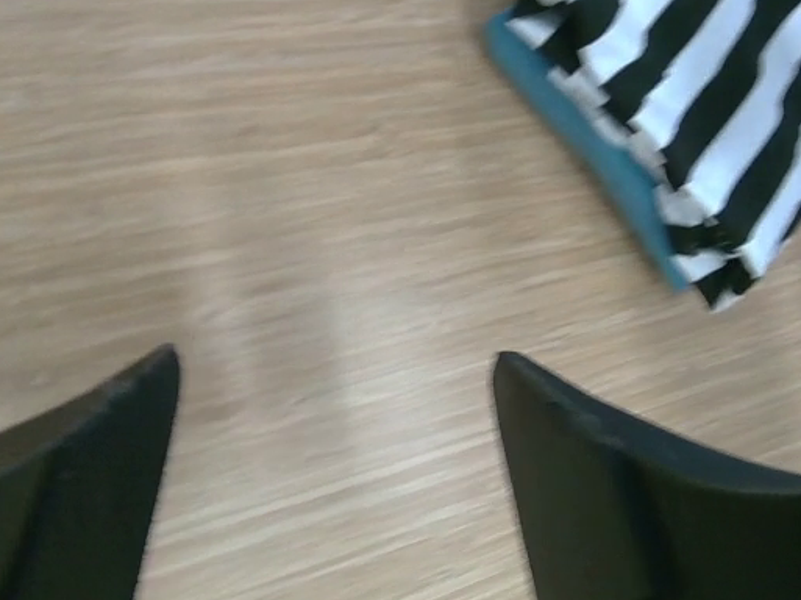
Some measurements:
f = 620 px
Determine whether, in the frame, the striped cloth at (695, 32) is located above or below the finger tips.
Above
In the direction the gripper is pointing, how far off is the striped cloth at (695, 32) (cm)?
19.3 centimeters
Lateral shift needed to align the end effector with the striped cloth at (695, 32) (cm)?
16.4 centimeters to the right
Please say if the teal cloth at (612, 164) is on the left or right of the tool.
Right
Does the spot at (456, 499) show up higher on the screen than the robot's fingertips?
No
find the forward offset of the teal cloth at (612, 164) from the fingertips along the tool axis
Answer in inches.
6.0 inches
